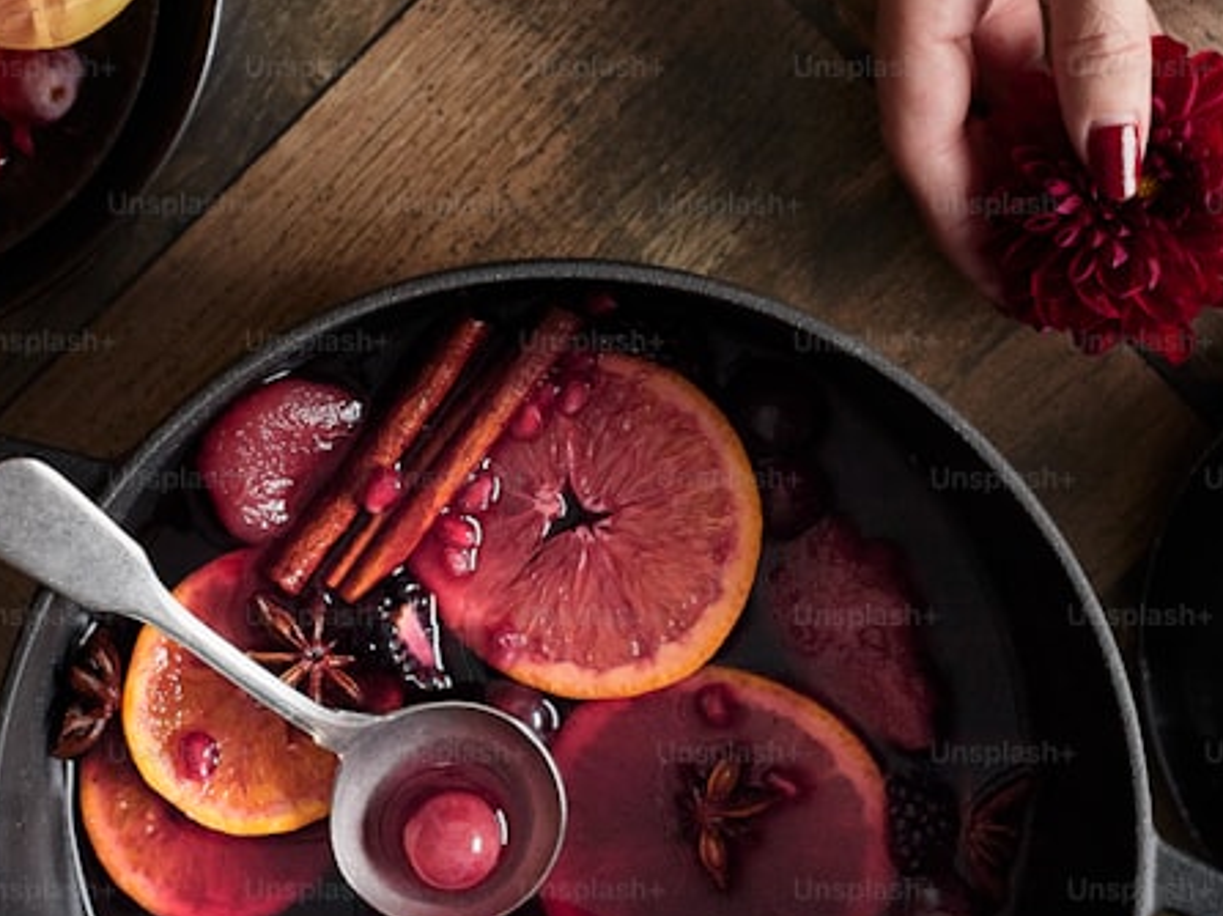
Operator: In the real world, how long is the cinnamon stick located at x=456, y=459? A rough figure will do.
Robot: Somewhere around 0.09 metres.
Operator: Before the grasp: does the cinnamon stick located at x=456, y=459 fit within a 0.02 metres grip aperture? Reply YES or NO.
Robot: YES
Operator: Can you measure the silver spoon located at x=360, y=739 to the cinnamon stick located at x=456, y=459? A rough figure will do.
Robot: They're about 0.07 metres apart.
